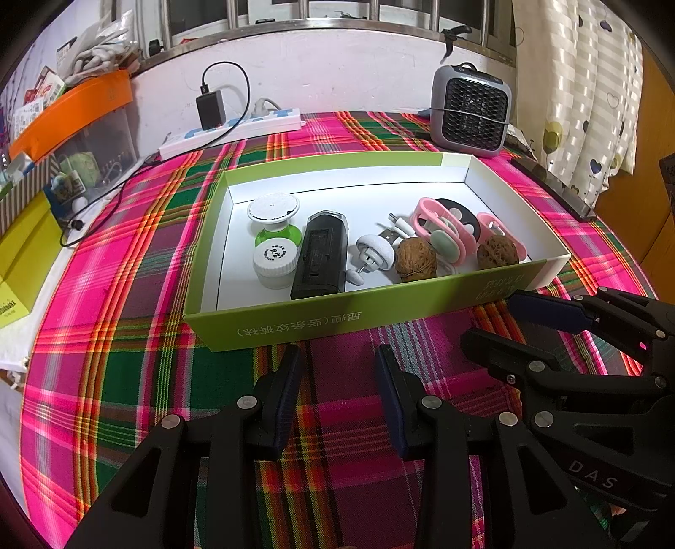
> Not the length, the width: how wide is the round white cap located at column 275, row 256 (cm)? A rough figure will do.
3cm
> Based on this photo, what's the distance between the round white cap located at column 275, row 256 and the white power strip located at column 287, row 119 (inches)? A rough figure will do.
13in
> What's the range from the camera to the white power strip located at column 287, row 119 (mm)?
351mm
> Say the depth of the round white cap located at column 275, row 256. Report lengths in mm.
147mm
